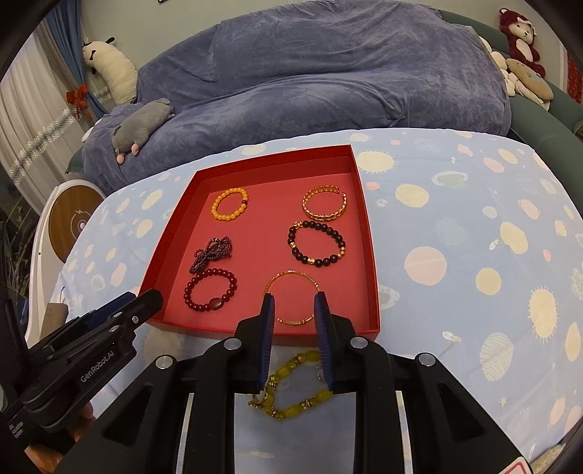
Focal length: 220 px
Can you tell if the point at 270,282 is closer to the camera than the point at 236,136? Answer yes or no.

yes

For this image, determine the depth of the point at 385,263.

9 inches

Does the point at 223,161 sit beyond the 40 inches mark from the camera? Answer yes or no.

no

If I'm looking through this camera, how far away is the point at 300,349?

7 inches

How far away from the viewer does the point at 318,96 sit?

28 inches

Quick sanity check: the point at 413,383 more than 1.1 inches out from the camera? Answer yes or no.

yes

